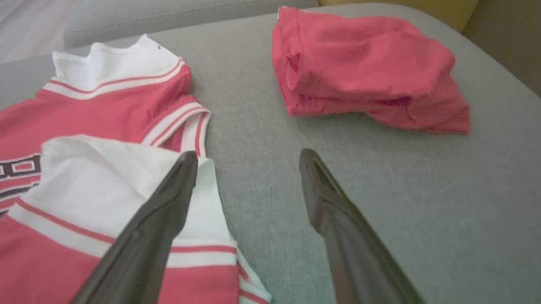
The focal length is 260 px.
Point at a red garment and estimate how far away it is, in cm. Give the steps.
Position in the image: (361, 64)
Edge pixels: (272, 58), (452, 79)
Size in the image = √((452 − 272)² + (79 − 58)²) = 181 px
Real size ≈ 14.8 cm
Depth = focal length × real size ÷ size in the image = 260 × 14.8 ÷ 181 = 21.3 cm
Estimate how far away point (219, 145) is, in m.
0.211
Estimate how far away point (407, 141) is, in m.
0.201
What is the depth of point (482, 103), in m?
0.226
